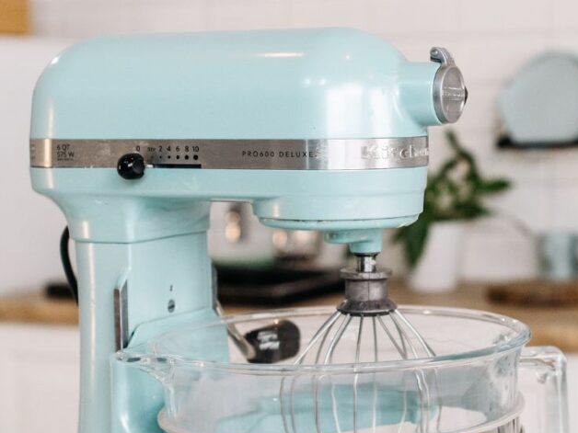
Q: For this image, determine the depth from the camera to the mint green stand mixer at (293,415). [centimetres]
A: ~124.2 centimetres
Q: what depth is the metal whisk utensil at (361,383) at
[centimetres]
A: ~124.1 centimetres
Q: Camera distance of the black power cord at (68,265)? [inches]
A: ~55.2 inches
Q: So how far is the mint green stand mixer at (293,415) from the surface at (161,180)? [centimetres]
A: ~18.4 centimetres
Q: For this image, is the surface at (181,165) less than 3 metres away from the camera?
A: yes
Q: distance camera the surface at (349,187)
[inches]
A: ~48.5 inches
